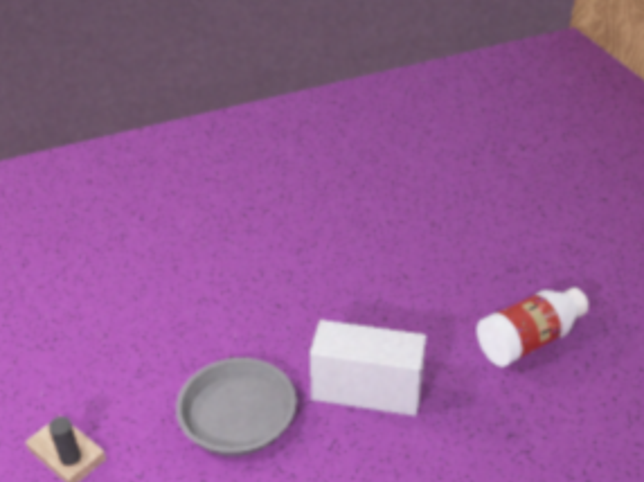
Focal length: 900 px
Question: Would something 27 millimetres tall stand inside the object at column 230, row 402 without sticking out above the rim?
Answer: no

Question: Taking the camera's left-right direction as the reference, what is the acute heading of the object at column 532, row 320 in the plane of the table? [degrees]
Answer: 31

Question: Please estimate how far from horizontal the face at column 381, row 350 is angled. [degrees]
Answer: 0

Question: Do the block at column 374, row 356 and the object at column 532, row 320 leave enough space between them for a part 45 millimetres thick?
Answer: yes

